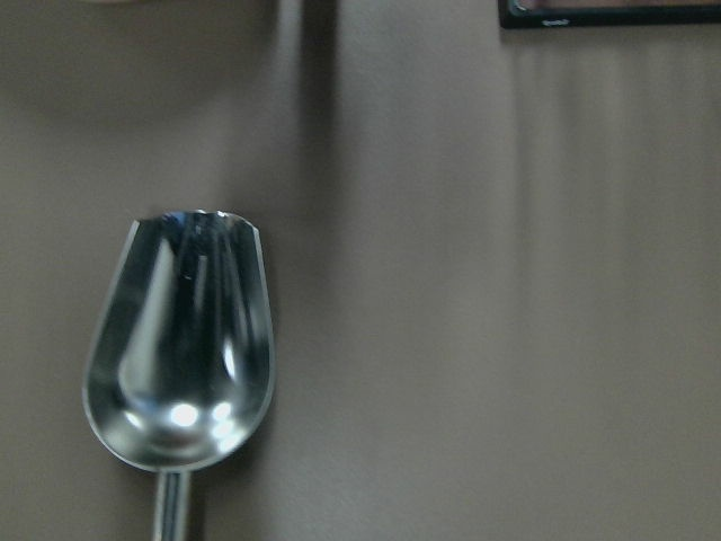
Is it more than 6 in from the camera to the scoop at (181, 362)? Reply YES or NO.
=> YES
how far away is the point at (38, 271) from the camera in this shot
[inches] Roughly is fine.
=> 12
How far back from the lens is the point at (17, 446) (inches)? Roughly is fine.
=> 12
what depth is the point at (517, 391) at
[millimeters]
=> 331
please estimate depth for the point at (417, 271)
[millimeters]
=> 330
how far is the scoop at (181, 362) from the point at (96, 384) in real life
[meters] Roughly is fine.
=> 0.04
